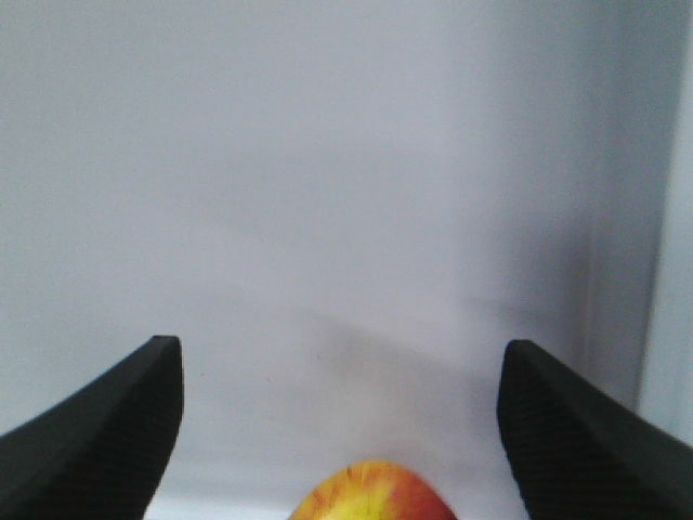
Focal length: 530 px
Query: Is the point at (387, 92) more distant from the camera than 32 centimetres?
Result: no
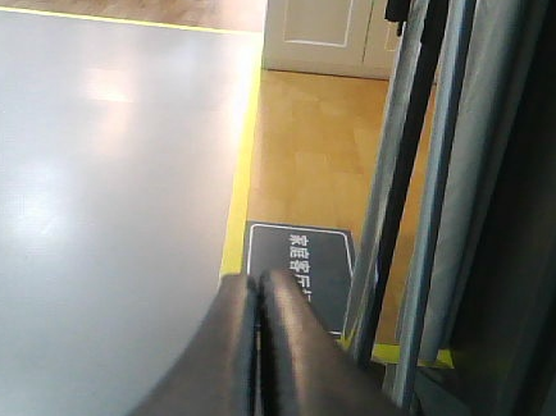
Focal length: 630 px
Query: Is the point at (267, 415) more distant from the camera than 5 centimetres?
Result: yes
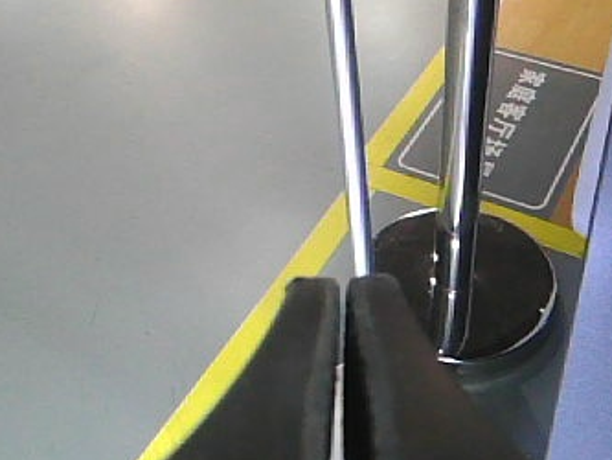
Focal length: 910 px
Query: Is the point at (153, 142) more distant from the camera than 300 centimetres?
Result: no
